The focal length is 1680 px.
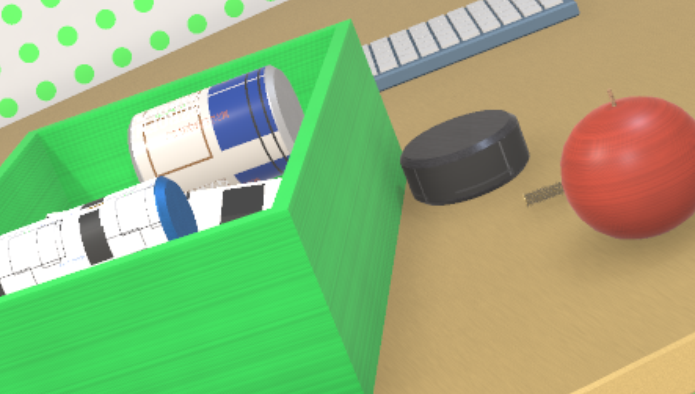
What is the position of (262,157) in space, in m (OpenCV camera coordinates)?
(-0.057, -0.026, 1.127)

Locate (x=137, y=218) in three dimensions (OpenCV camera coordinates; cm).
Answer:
(-11.9, 1.2, 94.8)

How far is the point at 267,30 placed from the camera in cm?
188.1

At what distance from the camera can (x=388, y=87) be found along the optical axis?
146.0 cm

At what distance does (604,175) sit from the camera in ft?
3.02

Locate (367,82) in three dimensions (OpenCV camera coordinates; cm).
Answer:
(1.4, -8.1, 118.7)

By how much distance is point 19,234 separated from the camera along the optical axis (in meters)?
0.97

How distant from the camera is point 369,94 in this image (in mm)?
1177

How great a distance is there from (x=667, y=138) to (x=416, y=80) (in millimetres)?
550

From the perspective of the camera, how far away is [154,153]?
3.721 ft

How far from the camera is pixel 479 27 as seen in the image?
1.48 meters

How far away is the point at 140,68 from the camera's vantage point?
195.3cm

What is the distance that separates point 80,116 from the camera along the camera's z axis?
1.24m
